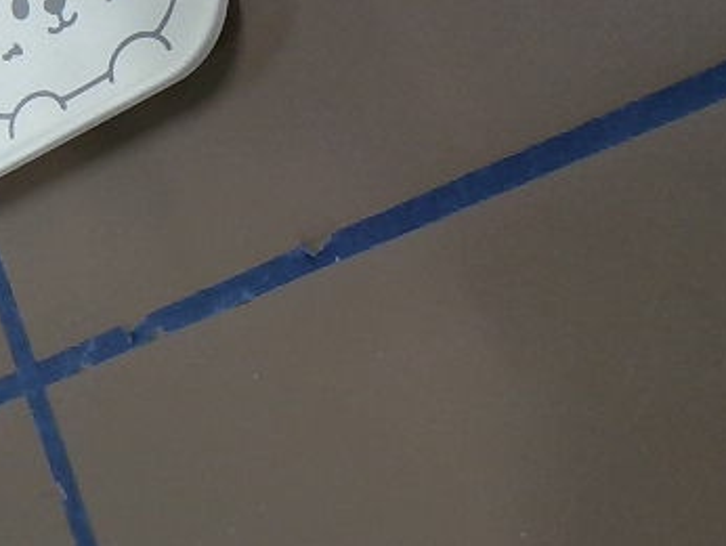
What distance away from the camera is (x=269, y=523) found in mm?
343

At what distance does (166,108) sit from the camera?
345 mm

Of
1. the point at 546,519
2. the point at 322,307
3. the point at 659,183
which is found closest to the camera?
the point at 659,183

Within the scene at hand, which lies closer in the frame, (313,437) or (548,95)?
(548,95)

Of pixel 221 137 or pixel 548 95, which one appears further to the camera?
pixel 221 137

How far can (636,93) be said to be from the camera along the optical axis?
287 mm

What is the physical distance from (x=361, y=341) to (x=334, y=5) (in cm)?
11.3

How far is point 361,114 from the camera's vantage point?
0.319m

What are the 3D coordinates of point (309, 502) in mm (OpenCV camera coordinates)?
(-18, 78, 337)

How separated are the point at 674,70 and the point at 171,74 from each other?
0.166 metres

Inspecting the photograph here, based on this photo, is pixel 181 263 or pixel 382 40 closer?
pixel 382 40

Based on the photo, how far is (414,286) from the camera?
0.317 meters

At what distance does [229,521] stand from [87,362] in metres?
0.081

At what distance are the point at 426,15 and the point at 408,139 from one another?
0.040m

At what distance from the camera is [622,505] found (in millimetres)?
299

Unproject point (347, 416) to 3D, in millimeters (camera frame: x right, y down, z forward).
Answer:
(-5, 48, 329)

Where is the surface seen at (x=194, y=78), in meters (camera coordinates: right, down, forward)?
(-0.060, -0.069, 0.340)

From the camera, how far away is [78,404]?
14.53 inches

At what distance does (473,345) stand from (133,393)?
0.430ft

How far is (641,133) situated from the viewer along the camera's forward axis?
28.8 centimetres

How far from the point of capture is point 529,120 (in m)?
0.299

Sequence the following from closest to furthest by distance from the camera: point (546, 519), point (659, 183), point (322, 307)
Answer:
1. point (659, 183)
2. point (546, 519)
3. point (322, 307)

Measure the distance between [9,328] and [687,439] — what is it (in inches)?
9.88
